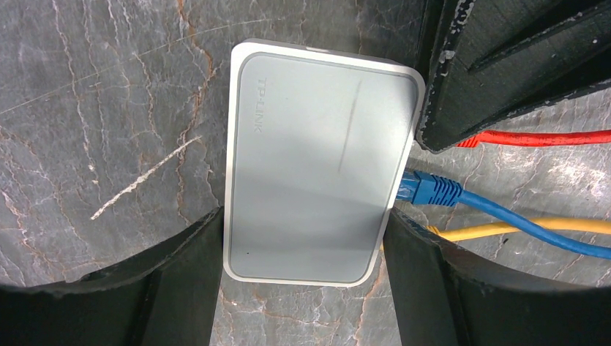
Distance of the point at 383,151 from camera < 0.063 m? -> No.
What distance is there between the point at 323,193 and the white switch located at 318,166? In metres, please. -> 0.012 m.
From the camera, how far is the blue plug located at 430,189? In metres, please. -> 0.138 m.
Estimate the distance between the camera and the white switch located at 318,166. In metres, please. -> 0.122 m.
Range to the point at 574,200? In metres, please. -> 0.167 m.
0.3 m — is the point at 216,221 closer than that to the camera? -> Yes.
